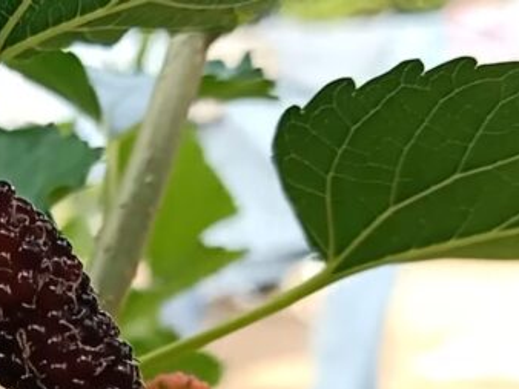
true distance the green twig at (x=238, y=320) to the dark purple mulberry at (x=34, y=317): 5.1 centimetres
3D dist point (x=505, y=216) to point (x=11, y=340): 6.2 centimetres
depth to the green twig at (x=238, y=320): 21.2 centimetres
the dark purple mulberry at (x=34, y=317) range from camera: 16.7 centimetres
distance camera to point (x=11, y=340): 16.7 centimetres
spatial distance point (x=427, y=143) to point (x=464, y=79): 1.0 centimetres
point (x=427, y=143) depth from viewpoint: 18.9 centimetres
